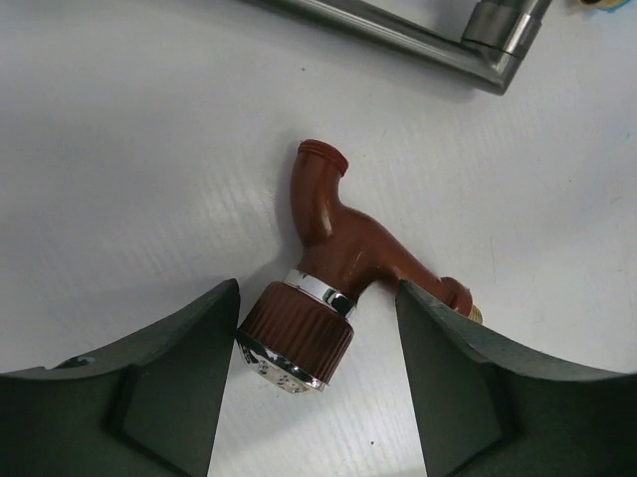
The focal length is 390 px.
> How much deeper does the spot at pixel [555, 191] sit in the image than the spot at pixel [116, 259]? Roughly is fine. Tell me briefly.
3 inches more distance.
> What distance is the spot at pixel [223, 201] from the camera at? Roughly is fine. Tell me briefly.
6 inches or so.
> I want to know how far the spot at pixel [231, 158] is from the camera. Roughly is fine. Tell me briefly.
Depth: 6 inches.
> What depth would a depth sensor at the camera report for the spot at pixel [155, 56]? Roughly is fine. Tell me briefly.
About 5 inches.
> What's the depth of the spot at pixel [115, 145] in this frame? Roughly is fine. Tell me briefly.
Somewhere near 5 inches.
> What distance is the spot at pixel [49, 44] from the camera at? Roughly is fine. Tell me briefly.
Roughly 5 inches from the viewpoint.
